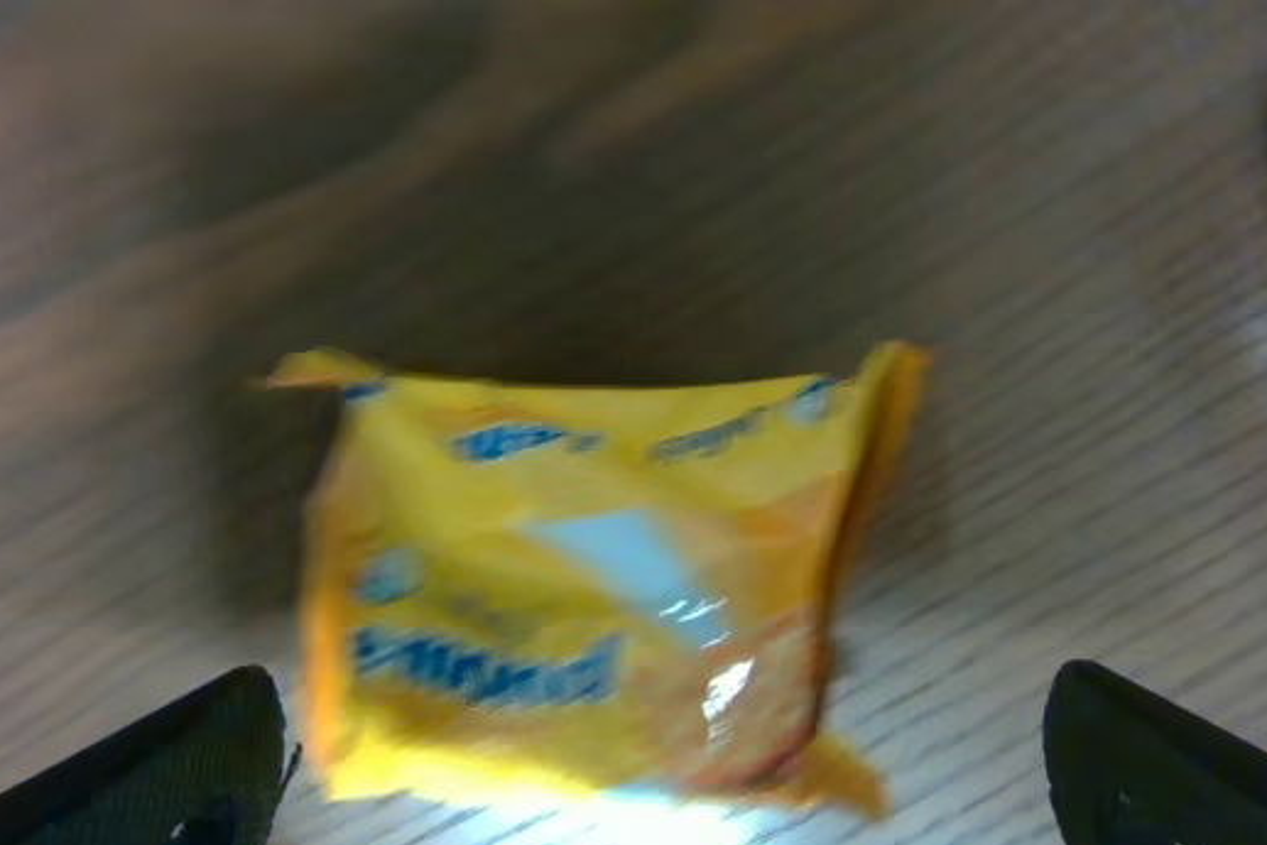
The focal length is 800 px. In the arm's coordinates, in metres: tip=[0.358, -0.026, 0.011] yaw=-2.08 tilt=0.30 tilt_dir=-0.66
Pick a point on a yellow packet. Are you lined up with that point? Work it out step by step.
Yellow packet: pixel (579, 540)
Spot straight below the gripper: (650, 728)
Gap right in the picture ~ -0.007 m
Gap up in the picture ~ 0.026 m
Picture right, in the arm's axes = (cos(yaw), sin(yaw)) = (cos(-2.08), sin(-2.08)) = (-0.487, -0.873)
Picture up, in the arm's axes = (-sin(yaw), cos(yaw)) = (0.873, -0.487)
Move = gap right * picture right + gap up * picture up = -0.007 * (-0.487, -0.873) + 0.026 * (0.873, -0.487) = (0.026, -0.007) m
New position = tip + move = (0.358, -0.026) + (0.026, -0.007) = (0.384, -0.033) m
Length of the move = sqrt(0.026**2 + (-0.007)**2) = 0.027 m
Lined up (within 0.02 m)? 0.027 >= 0.02, so no
